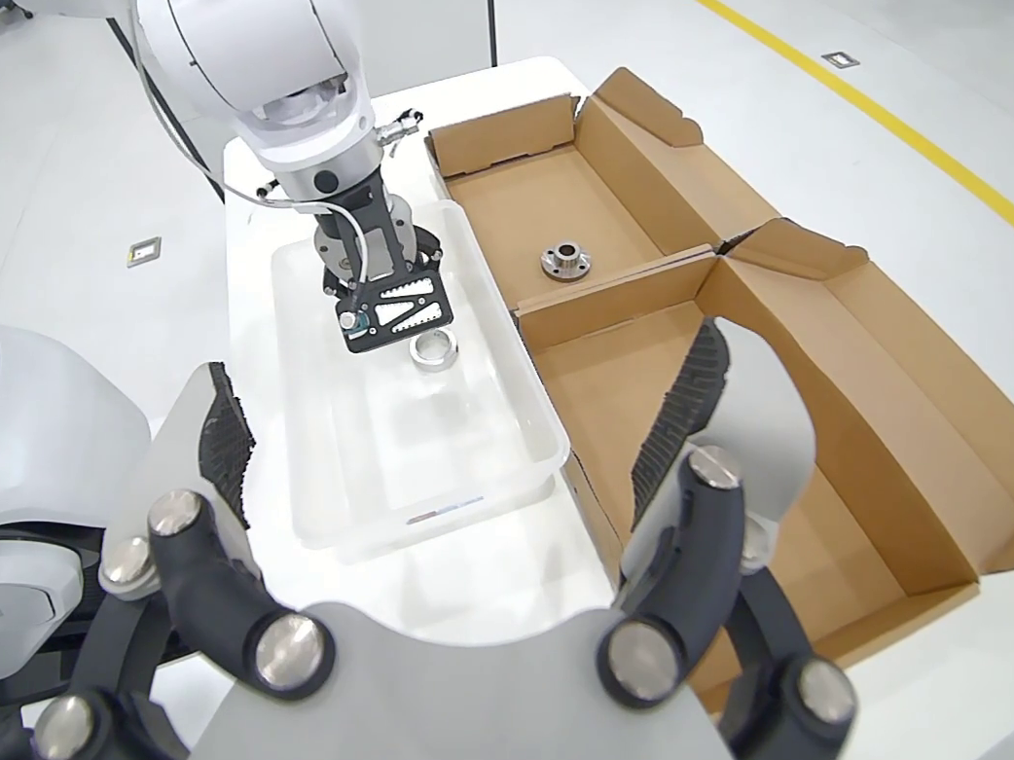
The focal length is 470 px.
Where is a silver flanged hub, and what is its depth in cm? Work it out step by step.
Location: (566, 259)
Edge pixels: (541, 260), (590, 260)
Apparent size = 590 - 541 = 49 px
Physical size ≈ 5.6 cm
Depth = focal length · physical size / apparent size = 470 · 5.6 / 49 = 53.7 cm
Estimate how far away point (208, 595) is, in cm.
6.7
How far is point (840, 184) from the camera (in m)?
1.519
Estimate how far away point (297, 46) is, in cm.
23.8
